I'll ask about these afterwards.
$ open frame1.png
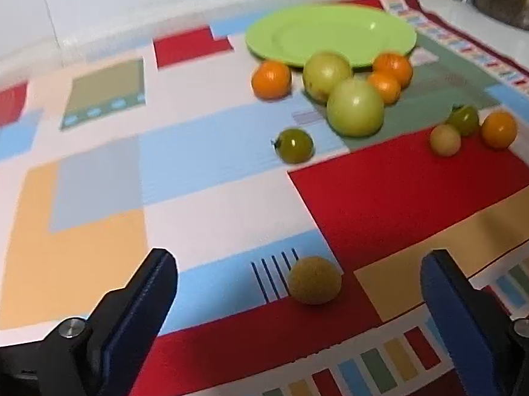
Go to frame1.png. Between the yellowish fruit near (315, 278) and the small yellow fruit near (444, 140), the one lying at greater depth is the small yellow fruit.
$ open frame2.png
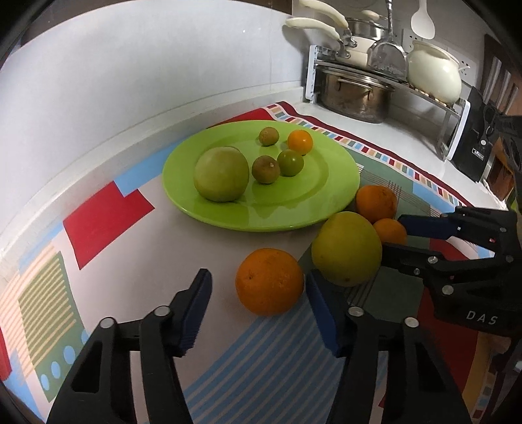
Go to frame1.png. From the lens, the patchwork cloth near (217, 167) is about 29 cm away.
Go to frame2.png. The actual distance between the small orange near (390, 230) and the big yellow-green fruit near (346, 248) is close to 6 cm.
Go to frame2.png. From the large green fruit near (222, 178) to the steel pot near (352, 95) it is 40 cm.
